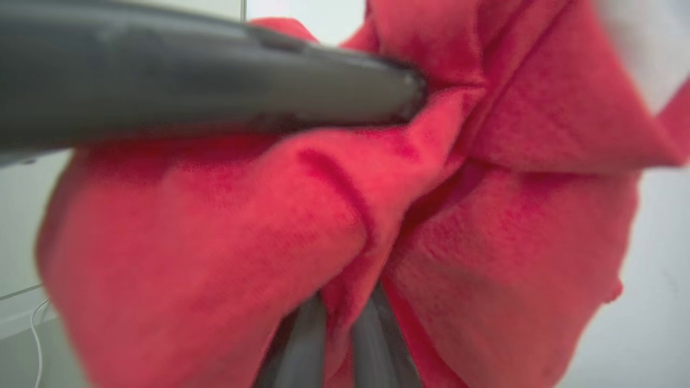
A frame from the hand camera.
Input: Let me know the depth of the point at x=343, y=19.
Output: About 67.5 cm
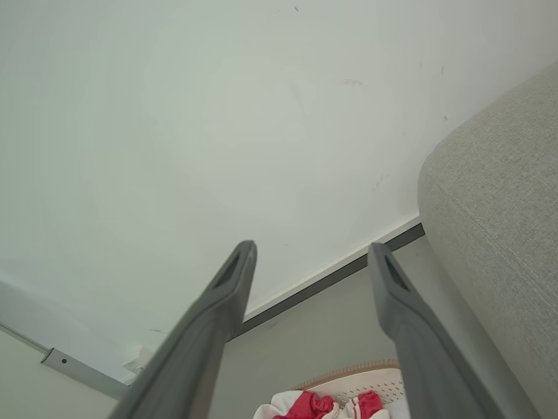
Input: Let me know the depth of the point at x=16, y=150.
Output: About 68.2 cm
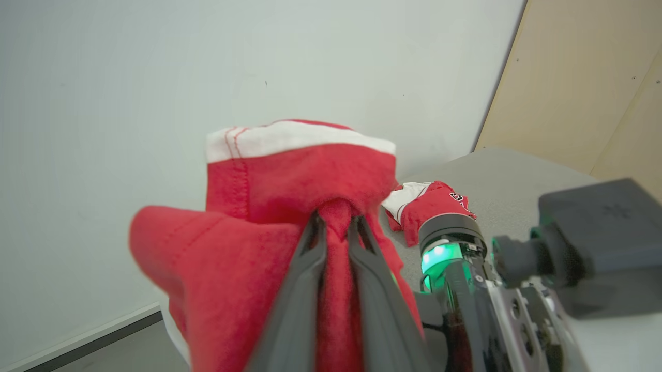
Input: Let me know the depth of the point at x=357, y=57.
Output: About 75.0 cm
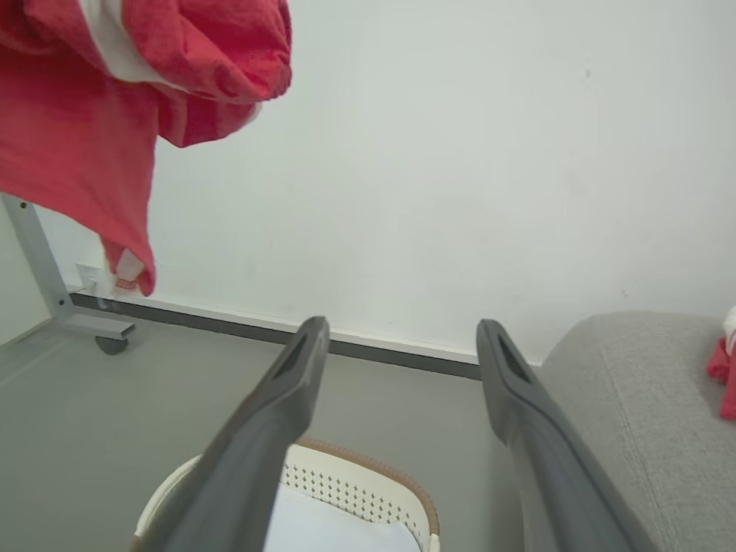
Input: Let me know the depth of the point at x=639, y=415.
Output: About 28.0 cm
